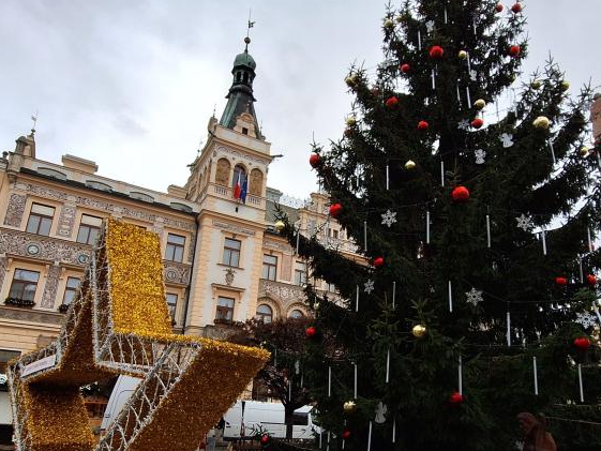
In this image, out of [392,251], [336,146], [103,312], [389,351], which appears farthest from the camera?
[336,146]

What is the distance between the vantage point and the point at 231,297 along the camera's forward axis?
2822 cm

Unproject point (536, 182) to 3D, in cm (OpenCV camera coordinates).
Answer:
(370, -67, 726)

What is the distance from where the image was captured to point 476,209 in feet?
20.9

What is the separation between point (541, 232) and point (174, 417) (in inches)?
216

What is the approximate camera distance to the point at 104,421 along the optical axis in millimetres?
10486

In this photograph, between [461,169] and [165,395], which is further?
[461,169]

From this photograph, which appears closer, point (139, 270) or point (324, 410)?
point (139, 270)

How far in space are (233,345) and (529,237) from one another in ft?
17.9

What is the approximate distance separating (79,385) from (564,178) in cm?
757

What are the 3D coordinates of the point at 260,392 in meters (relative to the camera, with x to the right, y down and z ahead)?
(-2.00, 8.83, 25.73)

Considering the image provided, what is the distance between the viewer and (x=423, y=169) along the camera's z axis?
794 cm

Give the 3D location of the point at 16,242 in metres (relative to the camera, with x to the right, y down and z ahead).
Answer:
(-14.13, 0.83, 25.11)

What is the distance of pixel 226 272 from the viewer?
28.4 metres

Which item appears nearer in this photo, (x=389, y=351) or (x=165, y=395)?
(x=165, y=395)

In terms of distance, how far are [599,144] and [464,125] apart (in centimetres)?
215

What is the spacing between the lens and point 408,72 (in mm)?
9198

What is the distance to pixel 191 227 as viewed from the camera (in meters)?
29.1

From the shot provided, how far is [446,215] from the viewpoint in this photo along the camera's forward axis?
273 inches

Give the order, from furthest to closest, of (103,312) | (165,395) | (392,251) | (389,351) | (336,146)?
1. (336,146)
2. (392,251)
3. (389,351)
4. (103,312)
5. (165,395)

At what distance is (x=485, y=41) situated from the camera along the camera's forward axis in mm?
9210

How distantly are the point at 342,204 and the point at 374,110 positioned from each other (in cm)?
197

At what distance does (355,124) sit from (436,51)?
193cm
